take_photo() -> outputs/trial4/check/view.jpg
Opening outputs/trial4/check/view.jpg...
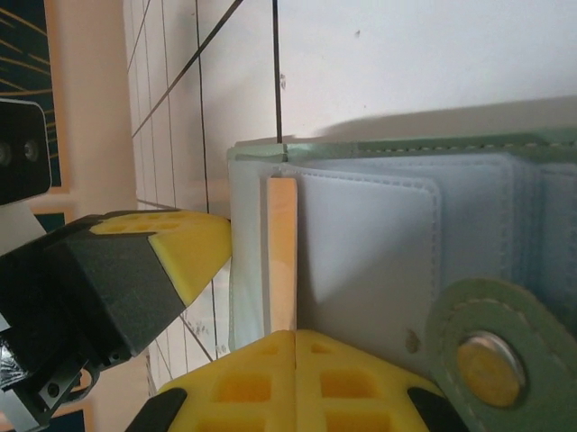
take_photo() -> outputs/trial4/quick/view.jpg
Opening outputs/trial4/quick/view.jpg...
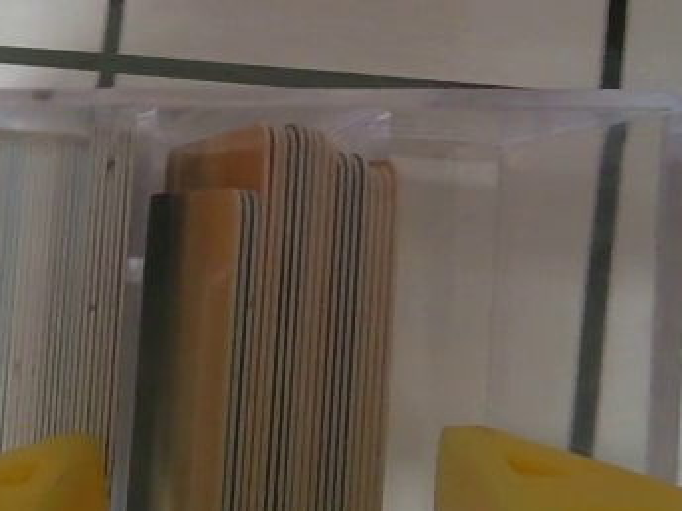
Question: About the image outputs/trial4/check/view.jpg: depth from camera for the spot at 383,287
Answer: Around 83 mm

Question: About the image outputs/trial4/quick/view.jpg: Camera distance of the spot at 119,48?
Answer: Around 157 mm

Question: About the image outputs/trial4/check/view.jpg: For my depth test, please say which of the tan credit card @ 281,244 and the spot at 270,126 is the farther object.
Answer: The spot at 270,126

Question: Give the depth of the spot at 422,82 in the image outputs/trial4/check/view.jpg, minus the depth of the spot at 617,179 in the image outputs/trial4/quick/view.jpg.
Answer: -77 mm

